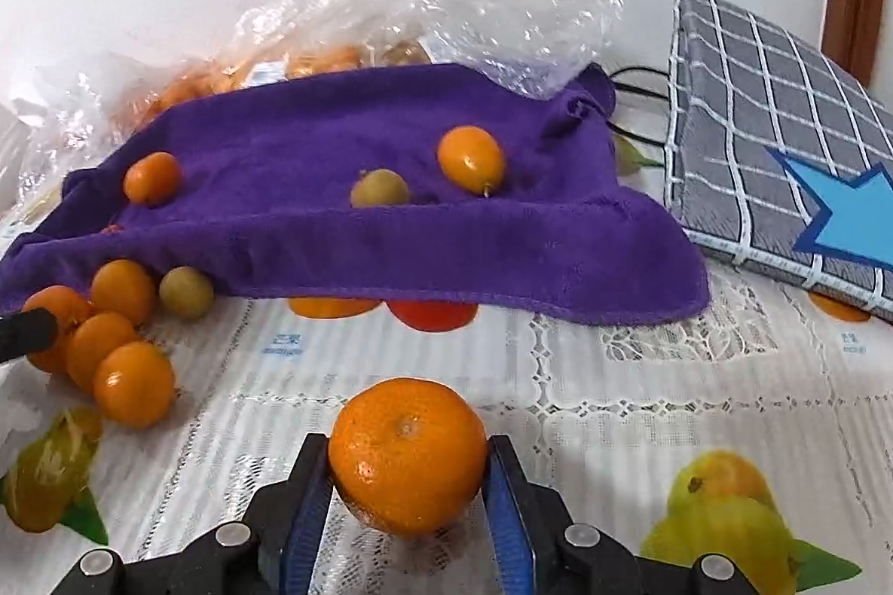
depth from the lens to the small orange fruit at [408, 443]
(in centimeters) 10.0 centimeters
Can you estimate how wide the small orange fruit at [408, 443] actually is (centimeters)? 3.6 centimeters
